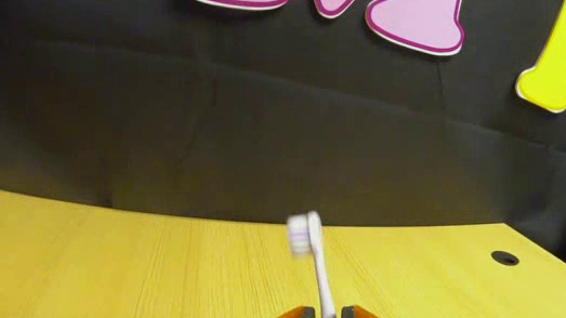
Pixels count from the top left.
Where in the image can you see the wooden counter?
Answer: <101, 301>
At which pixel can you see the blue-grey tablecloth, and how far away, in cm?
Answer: This image doesn't seem to have a blue-grey tablecloth in it.
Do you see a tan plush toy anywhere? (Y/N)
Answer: N
